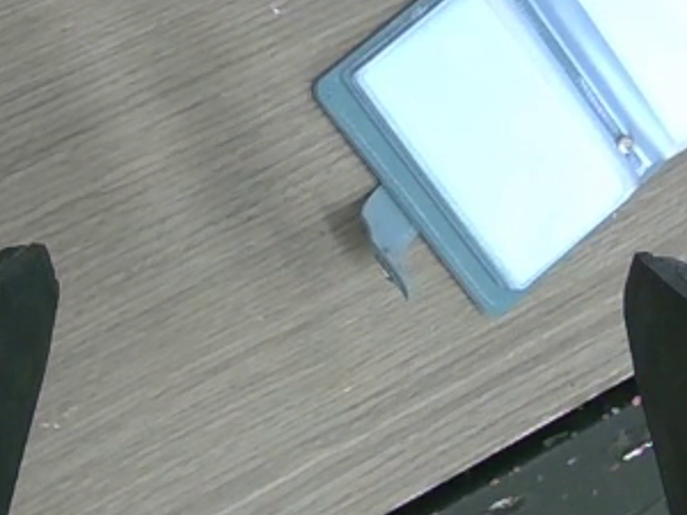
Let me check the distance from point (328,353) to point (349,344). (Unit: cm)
0.8 cm

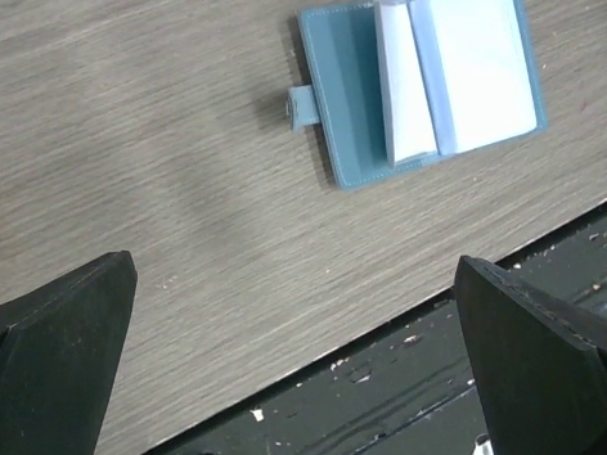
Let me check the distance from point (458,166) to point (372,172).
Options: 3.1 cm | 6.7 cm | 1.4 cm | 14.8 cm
6.7 cm

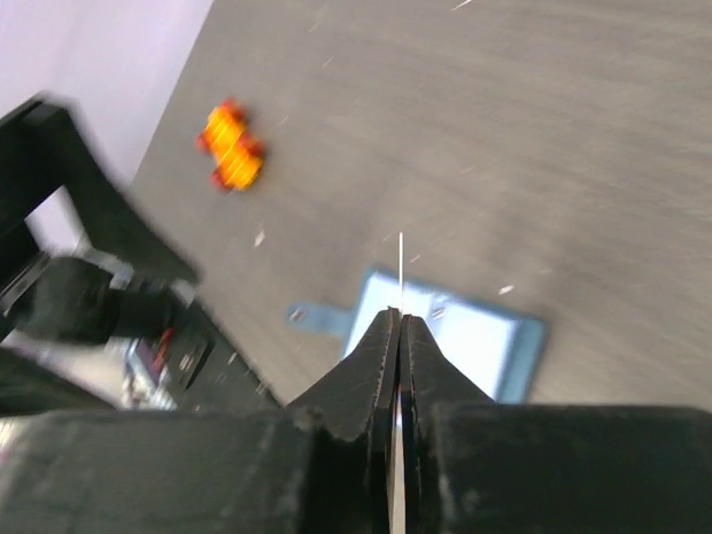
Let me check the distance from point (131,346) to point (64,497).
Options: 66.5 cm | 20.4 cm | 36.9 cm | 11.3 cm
66.5 cm

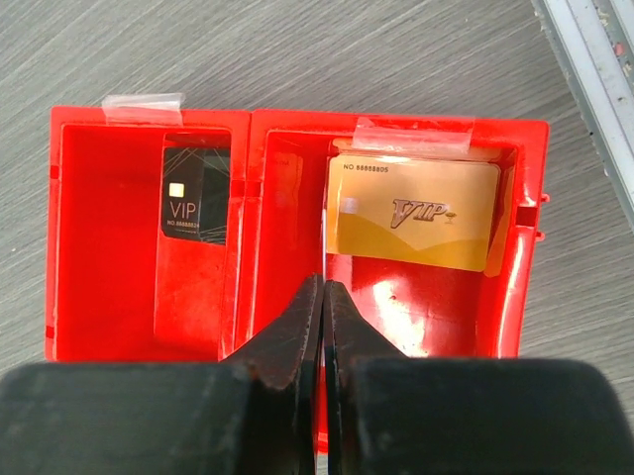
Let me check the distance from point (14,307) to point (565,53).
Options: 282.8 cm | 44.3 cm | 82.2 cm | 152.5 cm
44.3 cm

